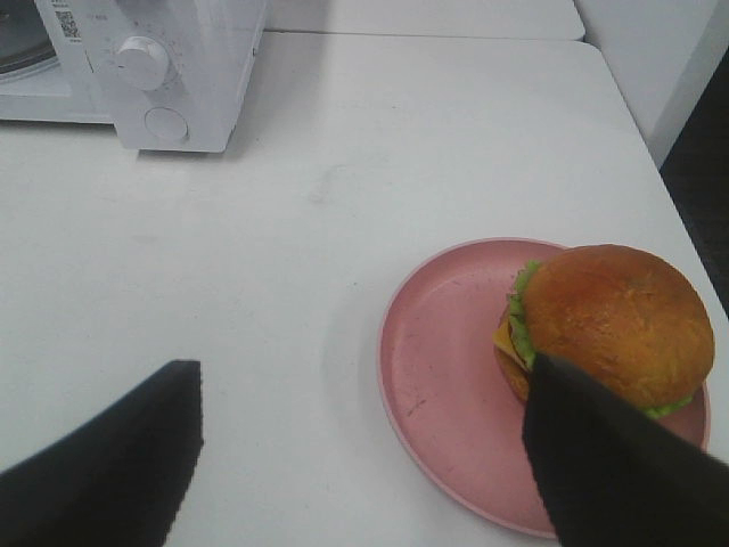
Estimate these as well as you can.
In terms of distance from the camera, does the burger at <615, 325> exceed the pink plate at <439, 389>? nope
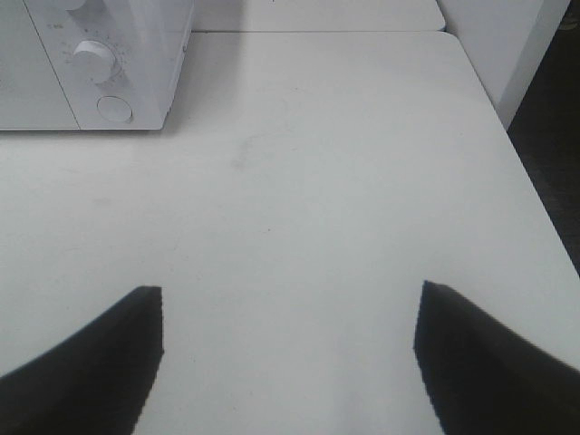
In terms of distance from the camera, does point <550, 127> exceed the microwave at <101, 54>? yep
